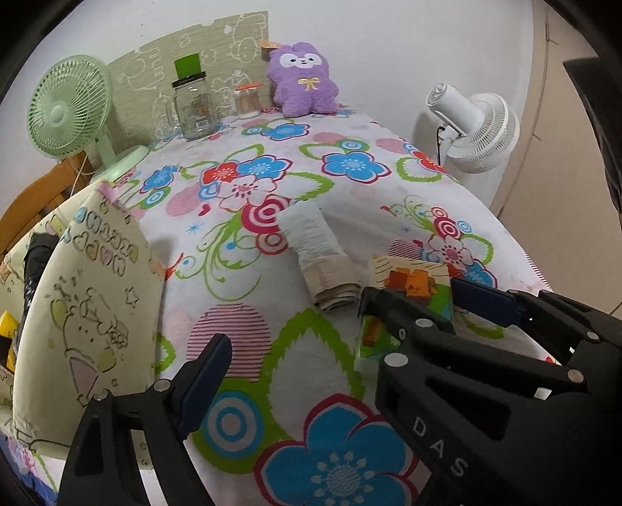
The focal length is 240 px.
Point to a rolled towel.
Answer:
[317,253]

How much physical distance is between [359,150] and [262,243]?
0.675 ft

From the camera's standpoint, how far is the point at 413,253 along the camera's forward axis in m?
0.174

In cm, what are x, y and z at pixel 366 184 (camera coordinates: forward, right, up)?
(23.4, 5.5, 9.2)

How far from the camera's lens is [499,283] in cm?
15.1

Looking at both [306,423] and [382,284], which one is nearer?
[306,423]

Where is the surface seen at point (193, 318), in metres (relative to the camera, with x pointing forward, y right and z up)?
(0.148, -0.082, -0.032)

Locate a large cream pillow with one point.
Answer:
[93, 296]

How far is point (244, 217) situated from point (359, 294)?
129 millimetres

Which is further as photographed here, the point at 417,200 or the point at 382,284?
the point at 417,200

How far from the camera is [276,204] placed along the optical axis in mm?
218

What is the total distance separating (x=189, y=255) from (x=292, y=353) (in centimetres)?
12.4

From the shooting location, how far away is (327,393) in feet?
0.383

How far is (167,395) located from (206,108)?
0.486 m

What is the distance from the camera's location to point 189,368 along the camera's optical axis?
0.265ft

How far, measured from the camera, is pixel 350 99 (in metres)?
0.530

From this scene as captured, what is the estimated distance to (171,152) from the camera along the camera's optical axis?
365mm

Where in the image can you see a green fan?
(66, 109)

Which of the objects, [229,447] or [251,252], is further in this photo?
[251,252]

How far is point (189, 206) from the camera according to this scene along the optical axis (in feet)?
0.760
